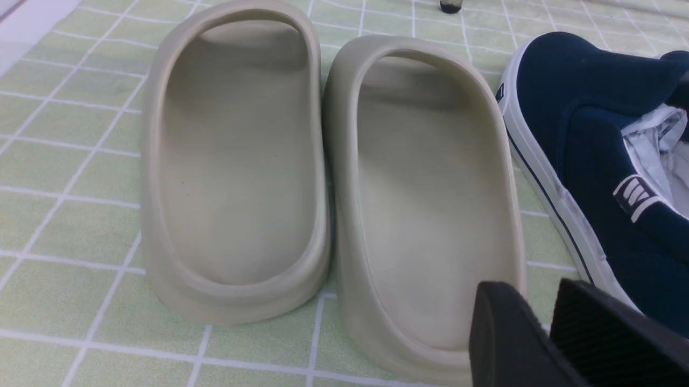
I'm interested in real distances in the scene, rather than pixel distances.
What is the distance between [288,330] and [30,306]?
0.13 metres

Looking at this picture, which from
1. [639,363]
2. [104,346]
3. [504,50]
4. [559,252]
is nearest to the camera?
[639,363]

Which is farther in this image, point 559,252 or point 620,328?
point 559,252

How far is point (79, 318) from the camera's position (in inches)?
9.74

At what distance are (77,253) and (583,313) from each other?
0.26 meters

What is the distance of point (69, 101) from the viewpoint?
13.87 inches

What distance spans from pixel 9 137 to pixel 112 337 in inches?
6.58

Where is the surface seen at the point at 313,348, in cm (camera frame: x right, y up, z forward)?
(-1.9, -8.0, 26.2)

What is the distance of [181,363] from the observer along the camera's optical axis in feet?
0.81

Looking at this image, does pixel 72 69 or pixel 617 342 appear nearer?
pixel 617 342

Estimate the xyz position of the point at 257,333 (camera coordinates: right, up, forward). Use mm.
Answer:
(-49, -73, 263)

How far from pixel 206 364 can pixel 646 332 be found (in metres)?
0.21

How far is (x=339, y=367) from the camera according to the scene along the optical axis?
0.841ft

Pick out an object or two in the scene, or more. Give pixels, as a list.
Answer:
- beige slides [237, 162]

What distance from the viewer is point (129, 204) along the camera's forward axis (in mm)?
297

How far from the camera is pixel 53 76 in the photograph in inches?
14.51

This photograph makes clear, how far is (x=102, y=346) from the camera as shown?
242 mm

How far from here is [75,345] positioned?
238 mm
